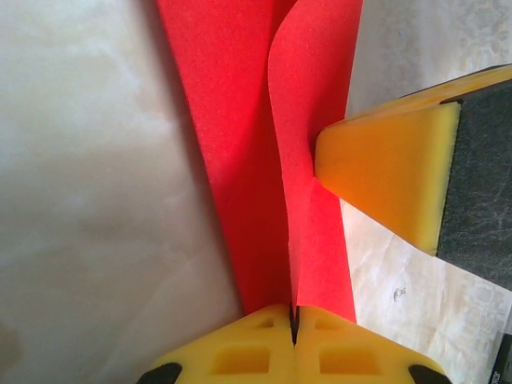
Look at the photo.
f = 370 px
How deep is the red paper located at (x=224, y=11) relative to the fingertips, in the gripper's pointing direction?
0.017 m in the pointing direction.
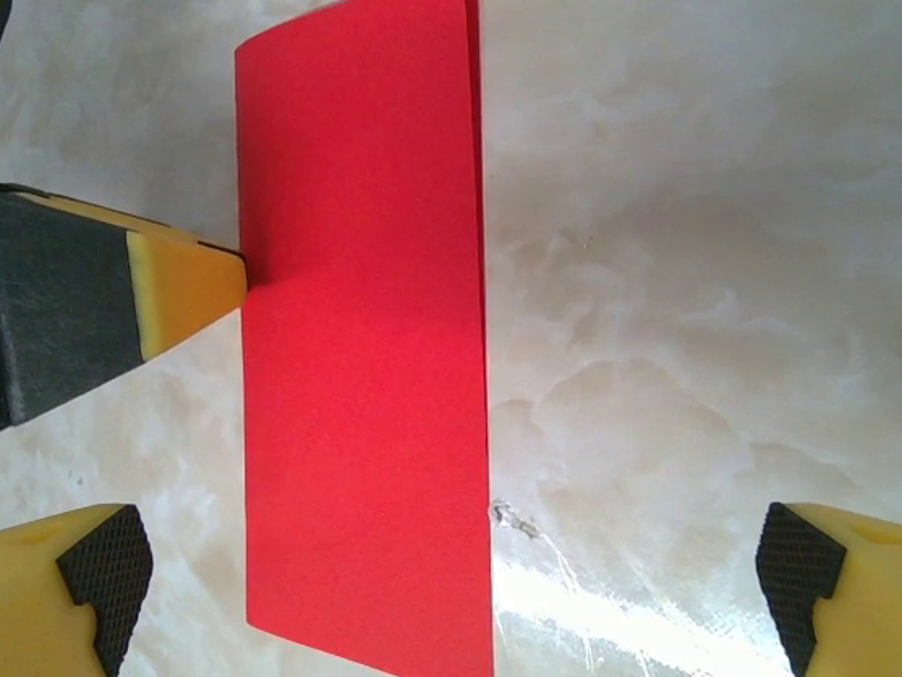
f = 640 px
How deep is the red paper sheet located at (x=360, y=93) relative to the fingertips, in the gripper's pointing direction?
0.135 m in the pointing direction.
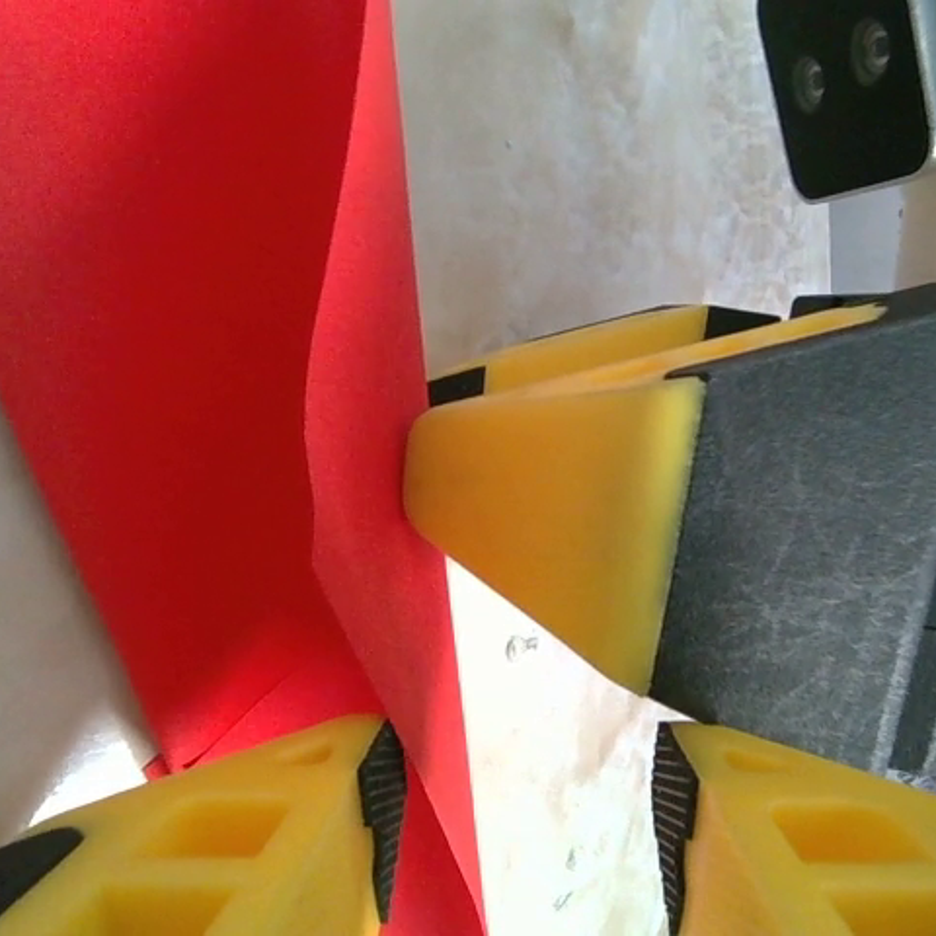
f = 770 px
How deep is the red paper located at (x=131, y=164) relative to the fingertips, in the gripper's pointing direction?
0.032 m in the pointing direction.
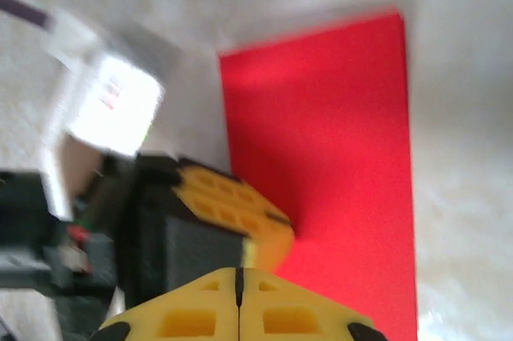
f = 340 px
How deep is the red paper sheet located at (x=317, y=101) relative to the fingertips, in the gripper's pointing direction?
0.095 m in the pointing direction.
